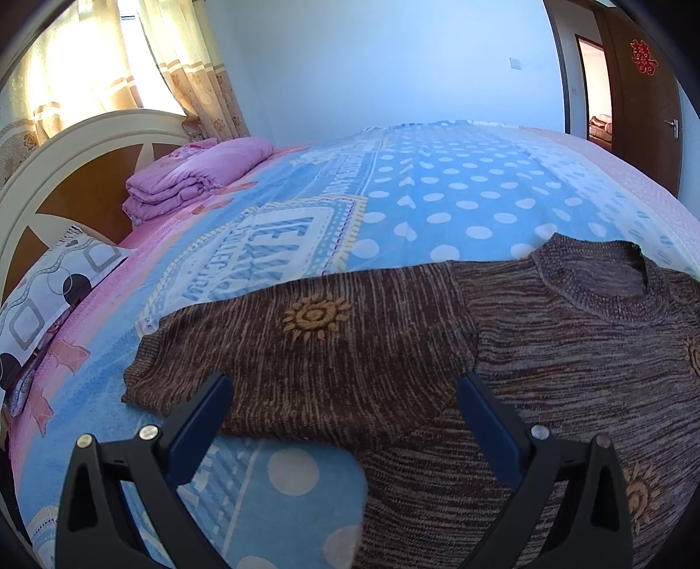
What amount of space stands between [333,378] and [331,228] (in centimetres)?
21.3

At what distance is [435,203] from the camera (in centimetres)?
33.7

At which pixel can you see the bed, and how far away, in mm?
(459, 197), 340 mm

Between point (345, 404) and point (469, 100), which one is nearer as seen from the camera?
point (345, 404)

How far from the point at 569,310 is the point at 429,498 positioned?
0.170m

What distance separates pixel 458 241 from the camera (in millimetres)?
261

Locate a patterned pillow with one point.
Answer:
[43,297]

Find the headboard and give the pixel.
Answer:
(87,175)

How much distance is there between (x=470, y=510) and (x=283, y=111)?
2380 mm

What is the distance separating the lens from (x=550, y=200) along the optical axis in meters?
0.279

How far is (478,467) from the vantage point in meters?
0.105

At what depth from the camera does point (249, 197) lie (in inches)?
21.23

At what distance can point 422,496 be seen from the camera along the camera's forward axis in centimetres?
10.3

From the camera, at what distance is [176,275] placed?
35.0 centimetres

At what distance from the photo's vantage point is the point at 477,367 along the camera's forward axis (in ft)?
0.487

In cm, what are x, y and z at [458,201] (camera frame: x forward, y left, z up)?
(33.0, -16.2, 13.4)

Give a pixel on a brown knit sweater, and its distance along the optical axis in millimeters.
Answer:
[547, 363], 133 millimeters

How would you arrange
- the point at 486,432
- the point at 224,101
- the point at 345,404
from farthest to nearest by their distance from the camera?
1. the point at 224,101
2. the point at 345,404
3. the point at 486,432

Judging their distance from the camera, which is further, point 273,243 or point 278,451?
point 273,243

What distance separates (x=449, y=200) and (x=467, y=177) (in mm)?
108

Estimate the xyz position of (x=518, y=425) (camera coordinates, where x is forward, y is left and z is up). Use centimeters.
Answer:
(6.4, -5.6, -4.0)

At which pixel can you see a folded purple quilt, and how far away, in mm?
(192,175), 689 mm
